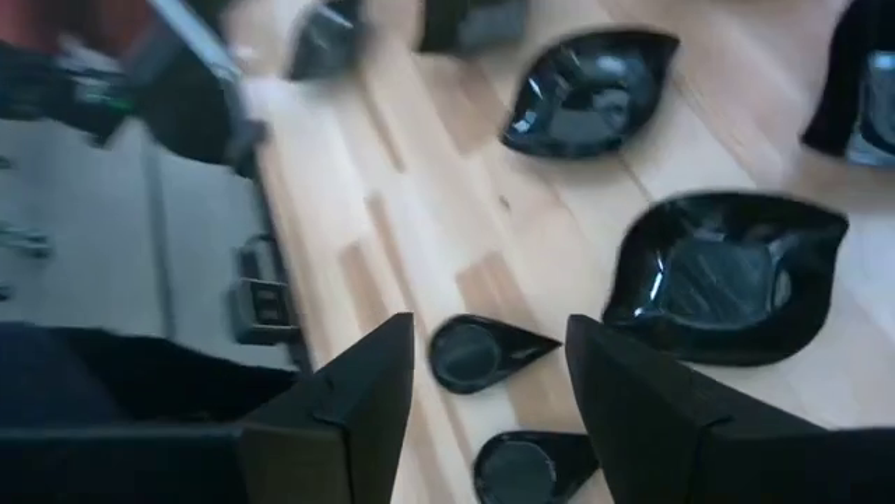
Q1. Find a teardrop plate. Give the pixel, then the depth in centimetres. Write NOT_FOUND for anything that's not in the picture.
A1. (x=481, y=350), 28.8 centimetres

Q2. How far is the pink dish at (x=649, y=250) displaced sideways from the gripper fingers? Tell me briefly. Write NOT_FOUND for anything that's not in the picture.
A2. NOT_FOUND

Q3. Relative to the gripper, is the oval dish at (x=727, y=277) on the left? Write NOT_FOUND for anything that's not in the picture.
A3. nope

